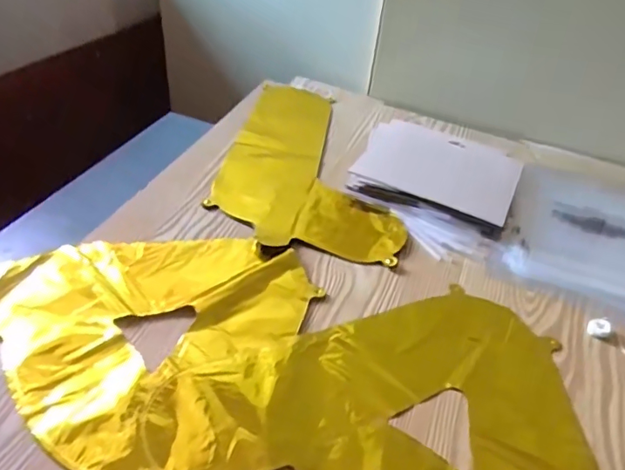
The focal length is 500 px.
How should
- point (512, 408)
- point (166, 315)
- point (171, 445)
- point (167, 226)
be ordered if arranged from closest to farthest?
point (171, 445)
point (512, 408)
point (166, 315)
point (167, 226)

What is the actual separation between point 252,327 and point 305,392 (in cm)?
8.4

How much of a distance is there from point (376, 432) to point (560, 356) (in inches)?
8.35

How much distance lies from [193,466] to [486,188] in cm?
56.0

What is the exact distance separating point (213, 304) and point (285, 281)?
0.260ft

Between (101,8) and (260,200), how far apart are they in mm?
810

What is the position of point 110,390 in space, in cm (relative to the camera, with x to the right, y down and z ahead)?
(-16.9, 12.9, 42.0)

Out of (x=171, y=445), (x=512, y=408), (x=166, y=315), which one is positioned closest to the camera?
(x=171, y=445)

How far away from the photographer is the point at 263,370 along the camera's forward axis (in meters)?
0.444

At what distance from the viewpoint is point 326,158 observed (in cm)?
74.1

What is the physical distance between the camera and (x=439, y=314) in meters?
0.523

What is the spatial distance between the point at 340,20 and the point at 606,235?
79.9 cm

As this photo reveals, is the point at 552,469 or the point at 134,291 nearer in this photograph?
the point at 552,469

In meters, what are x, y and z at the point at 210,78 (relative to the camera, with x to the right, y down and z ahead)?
(-0.242, -0.372, 1.192)

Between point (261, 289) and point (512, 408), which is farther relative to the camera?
point (261, 289)

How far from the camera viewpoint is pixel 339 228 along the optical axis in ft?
2.000

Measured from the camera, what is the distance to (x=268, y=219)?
0.603 meters

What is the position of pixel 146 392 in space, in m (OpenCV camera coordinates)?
(-0.137, 0.130, 0.416)

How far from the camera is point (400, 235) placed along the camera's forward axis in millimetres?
607

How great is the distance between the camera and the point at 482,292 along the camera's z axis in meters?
0.555

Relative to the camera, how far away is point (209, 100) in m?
1.207

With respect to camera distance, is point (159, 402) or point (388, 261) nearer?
point (159, 402)

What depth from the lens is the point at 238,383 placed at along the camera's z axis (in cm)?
43.3
